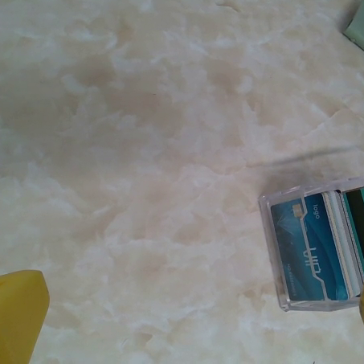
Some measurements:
Along where the gripper points, the separation between its tips and the credit cards at column 310, row 251 is fourteen centimetres.
Compared with the fingertips, the credit cards at column 310, row 251 sits off to the side by nine centimetres right.
